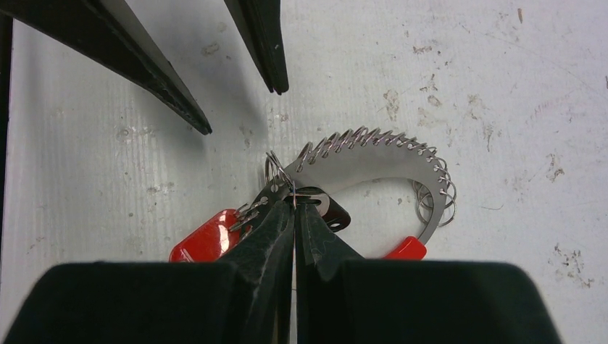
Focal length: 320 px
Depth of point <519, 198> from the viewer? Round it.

~22 centimeters

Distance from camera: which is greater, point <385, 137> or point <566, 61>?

point <566, 61>

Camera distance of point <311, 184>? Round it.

~17 centimeters

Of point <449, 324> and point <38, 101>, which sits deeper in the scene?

point <38, 101>

